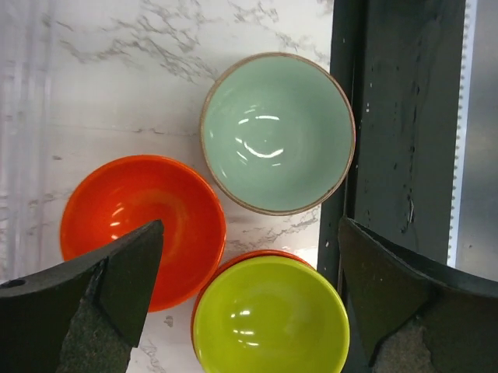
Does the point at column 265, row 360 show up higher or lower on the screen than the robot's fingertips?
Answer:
Lower.
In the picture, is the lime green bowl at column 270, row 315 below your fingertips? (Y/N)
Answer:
Y.
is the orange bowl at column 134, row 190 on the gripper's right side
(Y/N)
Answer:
N.
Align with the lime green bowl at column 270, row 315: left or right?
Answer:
right
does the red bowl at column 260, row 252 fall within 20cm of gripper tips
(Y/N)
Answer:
Y.
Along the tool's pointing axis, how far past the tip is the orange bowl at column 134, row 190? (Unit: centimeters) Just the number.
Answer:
6.8
